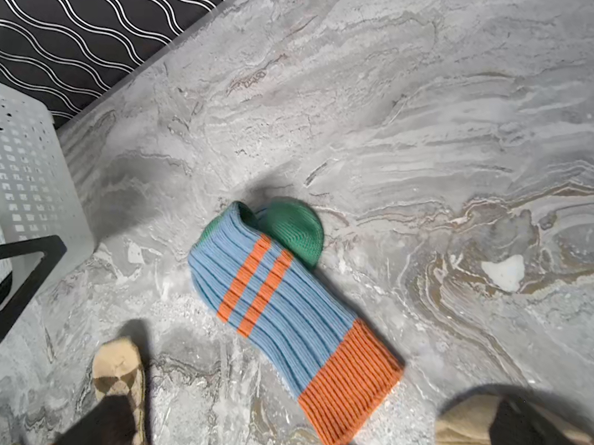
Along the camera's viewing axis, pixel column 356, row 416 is 23 cm out.
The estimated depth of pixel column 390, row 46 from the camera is 27 cm.
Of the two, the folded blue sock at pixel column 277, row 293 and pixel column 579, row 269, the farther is the folded blue sock at pixel column 277, row 293.
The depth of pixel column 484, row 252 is 21 cm.
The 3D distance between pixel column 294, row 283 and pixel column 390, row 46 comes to 18 cm.
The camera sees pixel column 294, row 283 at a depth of 26 cm.
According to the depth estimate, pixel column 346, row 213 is 27 cm from the camera.
